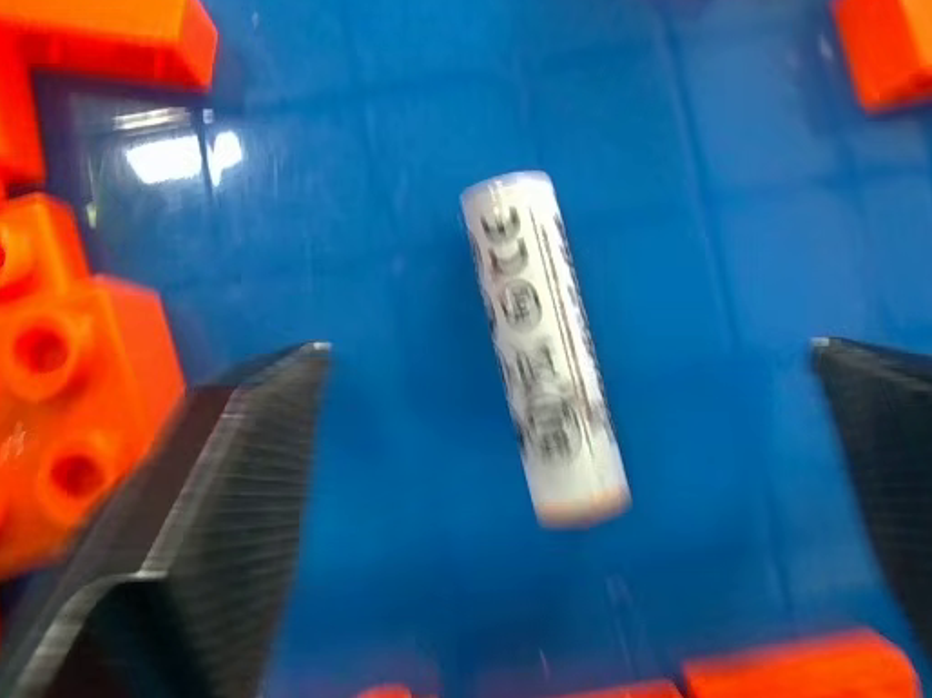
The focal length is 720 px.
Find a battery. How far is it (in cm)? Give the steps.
Position in the image: (541, 350)
Opposite edges: (498, 361), (590, 338)
Apparent span = √((590 − 498)² + (361 − 338)²) = 95 px
Actual span ≈ 1.5 cm
Distance = focal length × actual span ÷ apparent span = 720 × 1.5 ÷ 95 = 11.4 cm
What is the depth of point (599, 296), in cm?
12.7
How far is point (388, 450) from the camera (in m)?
0.12
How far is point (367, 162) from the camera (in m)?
0.13
